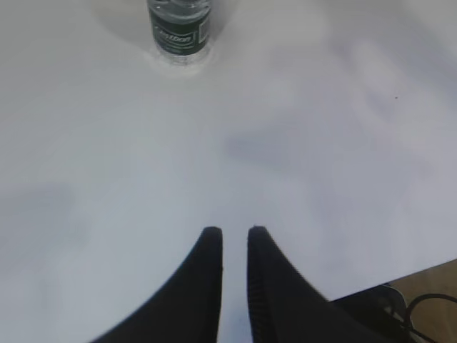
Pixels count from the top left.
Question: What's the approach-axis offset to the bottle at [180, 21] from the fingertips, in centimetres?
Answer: 23.1 cm

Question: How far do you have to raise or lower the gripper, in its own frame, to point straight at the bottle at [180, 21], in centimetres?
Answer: 7.5 cm up

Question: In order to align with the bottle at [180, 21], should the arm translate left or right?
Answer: left

